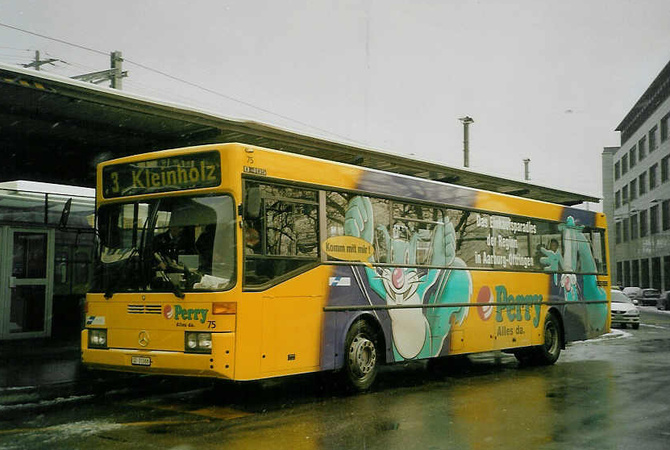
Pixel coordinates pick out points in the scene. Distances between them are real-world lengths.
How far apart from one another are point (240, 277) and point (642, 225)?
143 feet

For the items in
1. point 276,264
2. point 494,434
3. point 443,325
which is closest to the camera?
point 494,434

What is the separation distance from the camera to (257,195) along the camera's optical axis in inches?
343

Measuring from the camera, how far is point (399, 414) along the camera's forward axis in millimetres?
8667

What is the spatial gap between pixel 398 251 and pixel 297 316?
7.88 feet

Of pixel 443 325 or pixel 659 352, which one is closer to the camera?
pixel 443 325

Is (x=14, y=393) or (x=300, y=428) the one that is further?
(x=14, y=393)

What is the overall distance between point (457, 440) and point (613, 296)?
23472mm

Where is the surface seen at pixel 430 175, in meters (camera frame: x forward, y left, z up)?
(18.01, -2.29, 1.19)

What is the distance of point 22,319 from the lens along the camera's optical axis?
52.6 ft

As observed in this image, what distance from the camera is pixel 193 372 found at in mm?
8512

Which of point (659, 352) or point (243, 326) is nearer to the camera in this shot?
point (243, 326)

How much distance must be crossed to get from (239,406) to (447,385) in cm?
371

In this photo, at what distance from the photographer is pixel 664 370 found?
13351mm

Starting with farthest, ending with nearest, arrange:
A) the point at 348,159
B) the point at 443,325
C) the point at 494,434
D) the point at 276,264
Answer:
the point at 348,159 > the point at 443,325 > the point at 276,264 > the point at 494,434

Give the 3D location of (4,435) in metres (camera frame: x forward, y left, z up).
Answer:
(7.51, 3.33, -2.12)

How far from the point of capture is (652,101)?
115ft

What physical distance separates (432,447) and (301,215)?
12.0 feet

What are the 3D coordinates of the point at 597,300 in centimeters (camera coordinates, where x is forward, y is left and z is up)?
(1651, -579, -166)

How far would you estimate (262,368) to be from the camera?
344 inches

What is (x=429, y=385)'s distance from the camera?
37.8 feet

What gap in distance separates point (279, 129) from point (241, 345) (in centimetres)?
531

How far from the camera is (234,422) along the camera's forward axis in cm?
827
